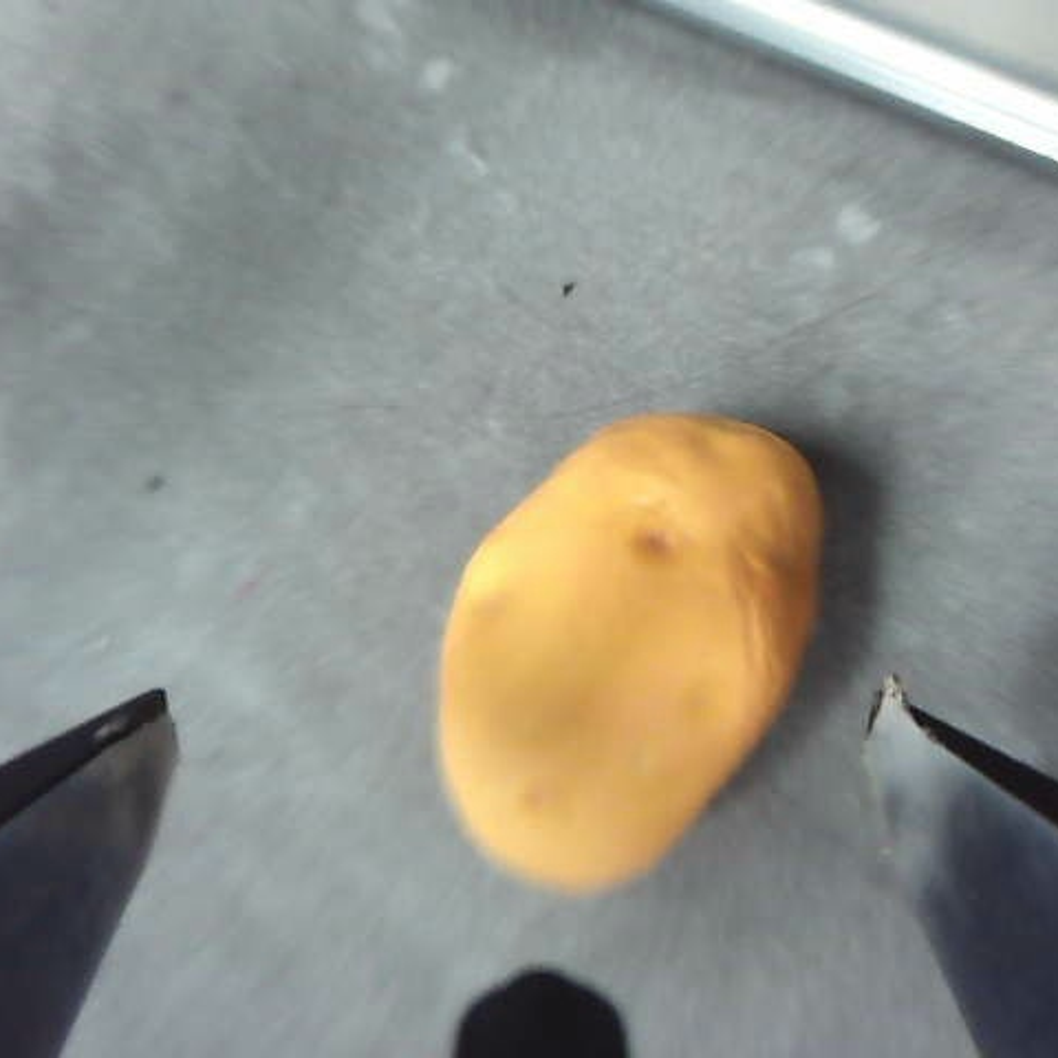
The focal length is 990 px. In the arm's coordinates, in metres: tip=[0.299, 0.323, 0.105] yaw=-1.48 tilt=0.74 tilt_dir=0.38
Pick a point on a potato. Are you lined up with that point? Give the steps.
Potato: pixel (633, 640)
Going straight down, the gripper lands at: (578, 749)
Gap right in the picture ≈ 0.011 m
Gap up in the picture ≈ 0.018 m
Picture right, in the arm's axes = (cos(yaw), sin(yaw)) = (cos(-1.48), sin(-1.48)) = (0.091, -0.996)
Picture up, in the arm's axes = (-sin(yaw), cos(yaw)) = (0.996, 0.091)
Move = gap right * picture right + gap up * picture up = 0.011 * (0.091, -0.996) + 0.018 * (0.996, 0.091) = (0.019, -0.009) m
Target = tip + move = (0.299, 0.323) + (0.019, -0.009) = (0.318, 0.314) m
Length of the move = sqrt(0.019^2 + (-0.009)^2) = 0.021 m
Lined up (within 0.02 m)? 0.021 >= 0.02, so no
